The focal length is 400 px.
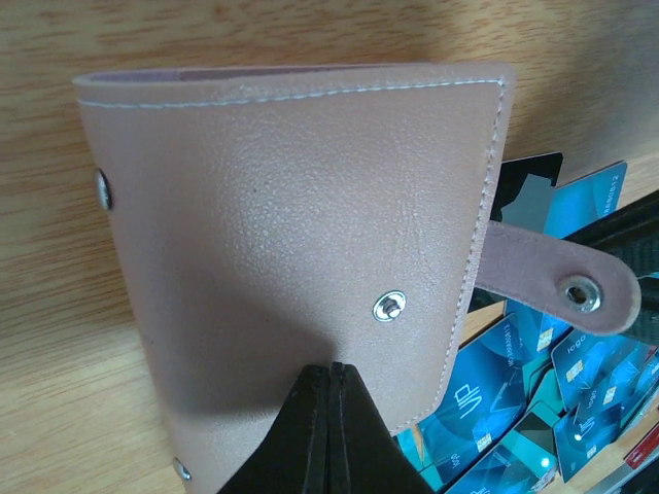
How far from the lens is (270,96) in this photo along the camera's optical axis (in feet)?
0.20

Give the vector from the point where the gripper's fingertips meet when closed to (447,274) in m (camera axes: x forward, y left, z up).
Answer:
(0.003, -0.029, 0.026)

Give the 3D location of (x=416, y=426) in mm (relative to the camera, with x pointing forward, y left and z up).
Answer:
(159, -36, -72)

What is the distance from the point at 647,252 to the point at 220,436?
0.11 metres

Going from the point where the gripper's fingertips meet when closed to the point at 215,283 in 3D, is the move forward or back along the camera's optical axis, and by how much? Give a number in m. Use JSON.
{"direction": "back", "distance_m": 0.024}

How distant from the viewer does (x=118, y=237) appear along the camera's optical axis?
0.07 metres

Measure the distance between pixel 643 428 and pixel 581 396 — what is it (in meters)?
0.20

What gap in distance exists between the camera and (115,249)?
0.255ft

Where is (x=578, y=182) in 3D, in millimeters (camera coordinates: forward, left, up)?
(136, -86, 21)

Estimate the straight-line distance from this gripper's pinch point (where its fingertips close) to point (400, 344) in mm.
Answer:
21

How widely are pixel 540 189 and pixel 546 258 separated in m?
0.04

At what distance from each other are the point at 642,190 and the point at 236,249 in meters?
0.17

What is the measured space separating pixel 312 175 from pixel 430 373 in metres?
0.07

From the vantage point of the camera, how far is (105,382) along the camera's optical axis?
0.294 ft

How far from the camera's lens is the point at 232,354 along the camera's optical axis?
7.9cm

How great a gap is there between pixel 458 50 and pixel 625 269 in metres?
0.06

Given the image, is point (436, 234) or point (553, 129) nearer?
point (436, 234)

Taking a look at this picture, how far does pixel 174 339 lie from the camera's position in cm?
7.4

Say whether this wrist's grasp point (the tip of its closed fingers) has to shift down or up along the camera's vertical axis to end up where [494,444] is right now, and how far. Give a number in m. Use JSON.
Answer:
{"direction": "down", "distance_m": 0.065}

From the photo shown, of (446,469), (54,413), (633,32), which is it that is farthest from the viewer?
(446,469)

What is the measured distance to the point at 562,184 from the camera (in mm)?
134

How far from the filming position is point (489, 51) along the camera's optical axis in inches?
3.80

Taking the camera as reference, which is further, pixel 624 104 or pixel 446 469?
pixel 446 469

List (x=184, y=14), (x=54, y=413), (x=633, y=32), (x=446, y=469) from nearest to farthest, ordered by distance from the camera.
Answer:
(x=184, y=14) < (x=54, y=413) < (x=633, y=32) < (x=446, y=469)

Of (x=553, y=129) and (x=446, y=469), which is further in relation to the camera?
(x=446, y=469)

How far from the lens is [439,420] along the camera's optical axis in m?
0.16

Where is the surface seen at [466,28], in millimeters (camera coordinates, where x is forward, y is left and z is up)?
(91, -32, 49)
